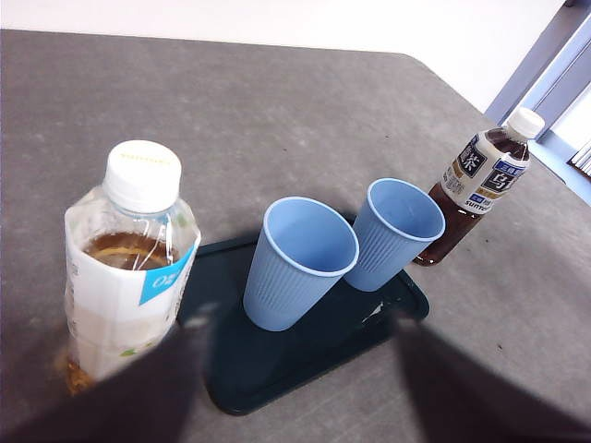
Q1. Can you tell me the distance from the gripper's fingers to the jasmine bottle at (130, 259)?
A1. Something like 0.106m.

